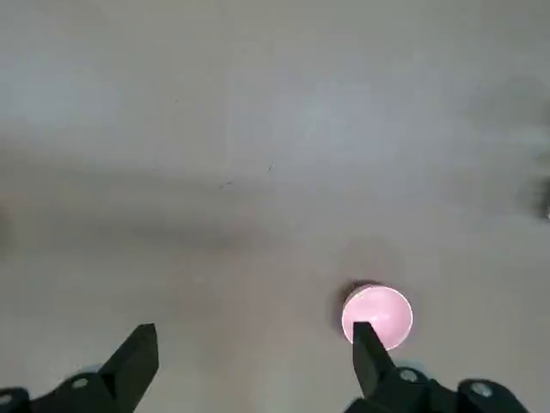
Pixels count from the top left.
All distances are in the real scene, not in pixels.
A straight line from pixel x=21, y=182 to pixel x=401, y=328 would be 0.74 m long.
A straight line from pixel x=536, y=181 to pixel x=20, y=35 would be 0.93 m long.
A straight line from pixel x=260, y=322 to pixel x=348, y=176 would be 0.32 m long.
Pixel x=260, y=322 has a depth from the camera of 0.64 m.
The camera sees pixel x=21, y=182 at a depth of 0.59 m.
Along the camera's viewing axis, pixel x=348, y=176 is 0.59 m out.
Looking through the camera, pixel x=536, y=181 is about 0.60 m away.
The camera is separated from pixel x=464, y=294 by 0.63 m.
